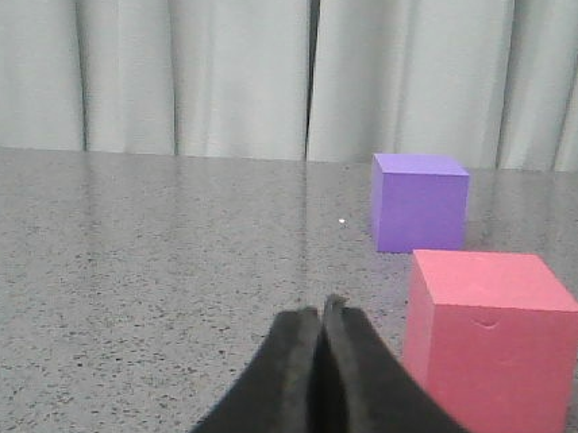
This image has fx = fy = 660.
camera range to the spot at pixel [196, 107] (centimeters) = 73
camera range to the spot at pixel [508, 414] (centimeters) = 27
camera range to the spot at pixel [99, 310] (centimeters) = 38
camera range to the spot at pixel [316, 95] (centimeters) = 71
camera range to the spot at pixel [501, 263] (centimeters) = 30
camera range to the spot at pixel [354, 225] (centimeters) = 53
